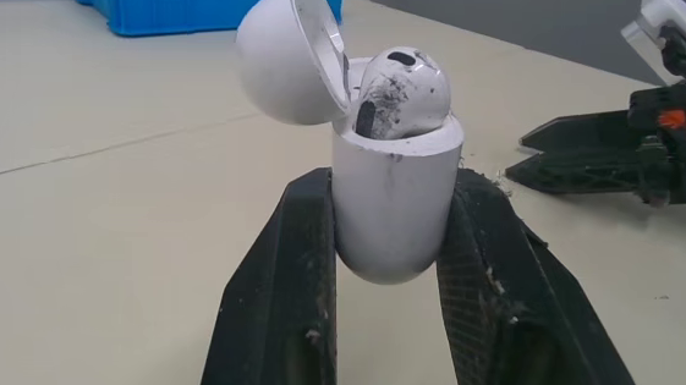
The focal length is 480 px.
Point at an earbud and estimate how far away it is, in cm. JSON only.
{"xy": [405, 87], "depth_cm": 7.2}
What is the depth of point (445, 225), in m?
0.078
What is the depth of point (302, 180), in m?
0.081
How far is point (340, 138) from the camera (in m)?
0.074
